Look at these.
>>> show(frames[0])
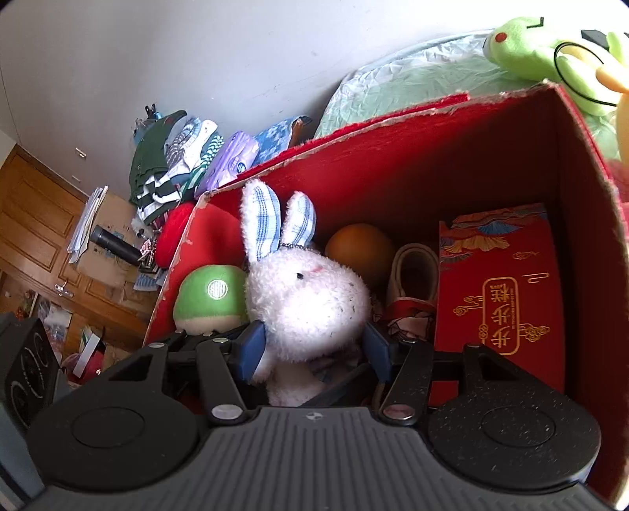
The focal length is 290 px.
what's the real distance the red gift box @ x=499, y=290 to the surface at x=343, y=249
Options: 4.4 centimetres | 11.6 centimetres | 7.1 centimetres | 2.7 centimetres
11.6 centimetres
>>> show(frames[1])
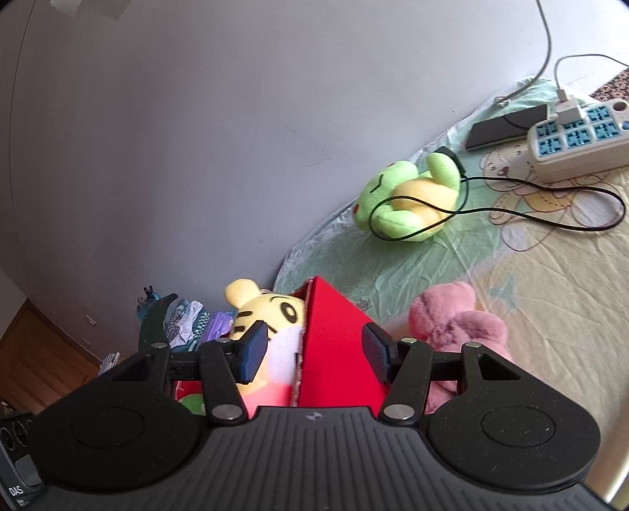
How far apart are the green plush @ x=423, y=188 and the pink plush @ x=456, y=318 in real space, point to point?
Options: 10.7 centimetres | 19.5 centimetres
19.5 centimetres
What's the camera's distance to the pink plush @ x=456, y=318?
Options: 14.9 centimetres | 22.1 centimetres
22.1 centimetres
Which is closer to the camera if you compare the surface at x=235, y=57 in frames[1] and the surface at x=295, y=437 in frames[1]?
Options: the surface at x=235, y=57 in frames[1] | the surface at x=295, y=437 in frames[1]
the surface at x=295, y=437 in frames[1]
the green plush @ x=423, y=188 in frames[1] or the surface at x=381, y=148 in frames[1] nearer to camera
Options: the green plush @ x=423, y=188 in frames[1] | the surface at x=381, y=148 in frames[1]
the green plush @ x=423, y=188 in frames[1]
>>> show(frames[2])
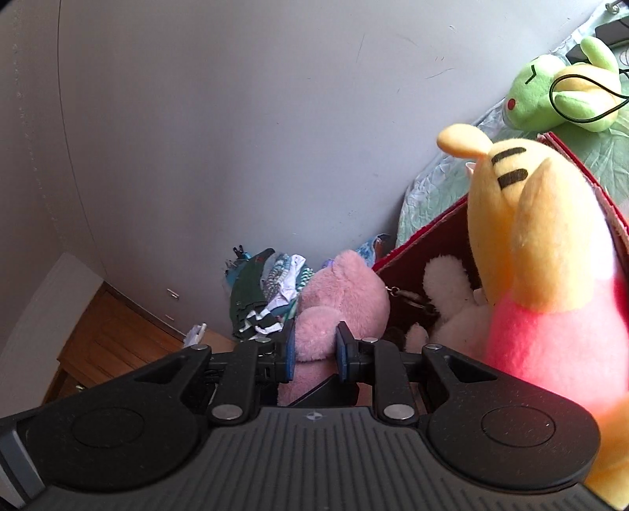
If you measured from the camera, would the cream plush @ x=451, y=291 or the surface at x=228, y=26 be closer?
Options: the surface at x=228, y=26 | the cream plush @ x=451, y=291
the cream plush @ x=451, y=291
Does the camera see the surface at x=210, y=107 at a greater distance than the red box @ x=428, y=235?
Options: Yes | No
Yes
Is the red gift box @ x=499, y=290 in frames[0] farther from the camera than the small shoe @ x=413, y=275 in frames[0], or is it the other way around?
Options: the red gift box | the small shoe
the small shoe
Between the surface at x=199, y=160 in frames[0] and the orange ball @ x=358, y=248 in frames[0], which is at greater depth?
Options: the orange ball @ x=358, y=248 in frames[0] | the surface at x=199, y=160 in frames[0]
the surface at x=199, y=160 in frames[0]
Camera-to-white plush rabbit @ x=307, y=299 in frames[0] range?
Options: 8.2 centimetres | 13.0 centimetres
13.0 centimetres
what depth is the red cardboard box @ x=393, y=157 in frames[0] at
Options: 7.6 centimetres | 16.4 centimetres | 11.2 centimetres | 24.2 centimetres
16.4 centimetres
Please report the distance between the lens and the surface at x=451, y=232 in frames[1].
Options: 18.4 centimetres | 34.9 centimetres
34.9 centimetres
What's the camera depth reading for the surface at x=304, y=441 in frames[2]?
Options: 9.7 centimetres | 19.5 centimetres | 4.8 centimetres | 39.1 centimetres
4.8 centimetres
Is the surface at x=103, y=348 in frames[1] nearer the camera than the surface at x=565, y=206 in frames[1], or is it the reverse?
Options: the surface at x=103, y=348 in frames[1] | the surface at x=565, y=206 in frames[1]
the surface at x=565, y=206 in frames[1]
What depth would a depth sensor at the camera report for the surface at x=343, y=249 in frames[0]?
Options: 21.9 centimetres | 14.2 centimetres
21.9 centimetres
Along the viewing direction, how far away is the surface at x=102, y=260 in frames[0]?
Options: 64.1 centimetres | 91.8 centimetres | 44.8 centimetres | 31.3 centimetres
91.8 centimetres
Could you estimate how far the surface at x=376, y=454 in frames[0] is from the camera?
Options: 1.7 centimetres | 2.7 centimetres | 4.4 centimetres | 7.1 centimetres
4.4 centimetres
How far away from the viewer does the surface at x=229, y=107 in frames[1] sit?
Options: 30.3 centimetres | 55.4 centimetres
55.4 centimetres
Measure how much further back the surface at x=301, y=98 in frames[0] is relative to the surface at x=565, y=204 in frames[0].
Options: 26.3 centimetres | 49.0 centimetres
49.0 centimetres
